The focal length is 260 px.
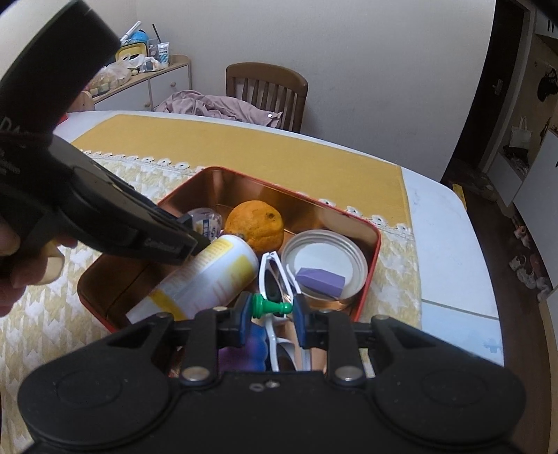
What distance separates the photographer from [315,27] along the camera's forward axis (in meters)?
0.78

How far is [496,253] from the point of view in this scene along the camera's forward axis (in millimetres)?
1368

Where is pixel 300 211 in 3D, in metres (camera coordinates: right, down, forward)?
(0.025, -0.026, 0.245)

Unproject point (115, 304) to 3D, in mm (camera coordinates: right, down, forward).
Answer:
(-140, 58, 195)

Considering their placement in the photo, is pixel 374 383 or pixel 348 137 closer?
pixel 374 383

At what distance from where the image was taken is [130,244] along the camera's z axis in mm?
96

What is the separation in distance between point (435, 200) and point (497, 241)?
183.3cm

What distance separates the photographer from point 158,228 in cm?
10.7

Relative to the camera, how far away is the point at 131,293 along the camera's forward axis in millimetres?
208

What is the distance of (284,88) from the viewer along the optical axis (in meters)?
0.91

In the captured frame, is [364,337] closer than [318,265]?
Yes

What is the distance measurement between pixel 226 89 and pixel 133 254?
1196 millimetres

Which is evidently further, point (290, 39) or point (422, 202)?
point (290, 39)

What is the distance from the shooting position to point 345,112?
1008 millimetres

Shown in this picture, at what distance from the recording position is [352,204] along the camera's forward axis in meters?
0.33

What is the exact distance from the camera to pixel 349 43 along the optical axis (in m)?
0.79

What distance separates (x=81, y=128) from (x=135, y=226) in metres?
0.66

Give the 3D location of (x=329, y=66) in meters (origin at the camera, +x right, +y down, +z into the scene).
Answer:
(0.229, -0.709, 0.886)

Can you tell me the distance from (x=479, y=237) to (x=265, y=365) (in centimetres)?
199.1

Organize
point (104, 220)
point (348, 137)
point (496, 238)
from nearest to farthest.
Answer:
point (104, 220), point (348, 137), point (496, 238)

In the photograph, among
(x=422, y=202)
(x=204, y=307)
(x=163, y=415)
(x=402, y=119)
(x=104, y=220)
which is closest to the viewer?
(x=163, y=415)

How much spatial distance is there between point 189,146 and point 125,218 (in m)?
0.36

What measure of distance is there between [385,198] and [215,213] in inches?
9.90
